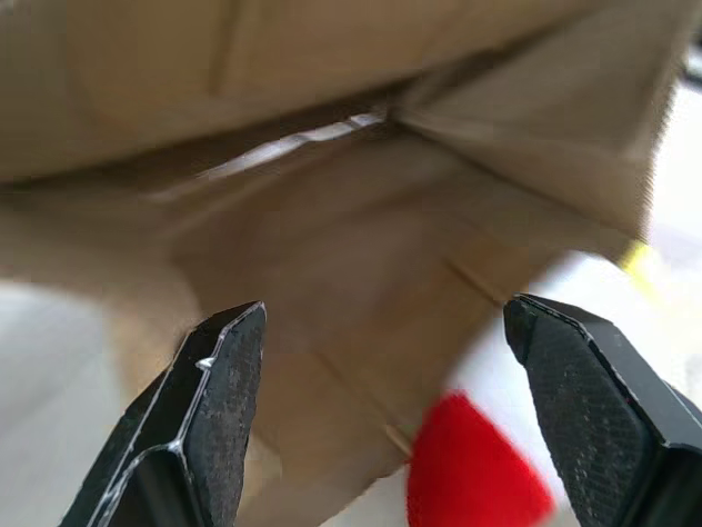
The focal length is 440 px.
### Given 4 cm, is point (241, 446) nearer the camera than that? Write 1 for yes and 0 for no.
0

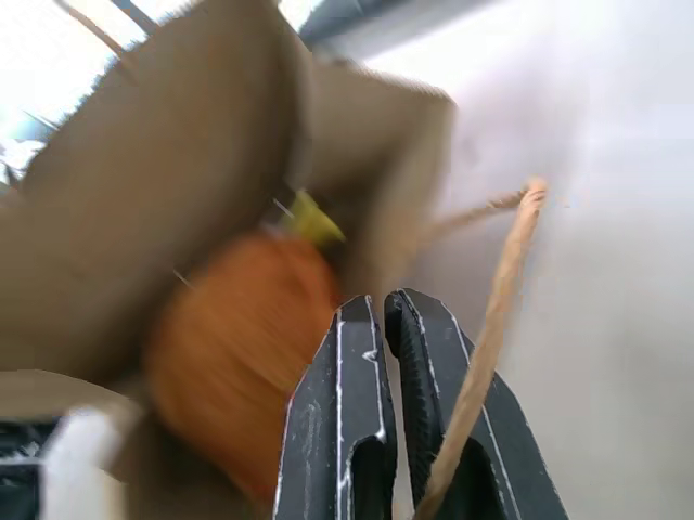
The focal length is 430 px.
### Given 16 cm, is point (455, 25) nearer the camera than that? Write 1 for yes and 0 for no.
0

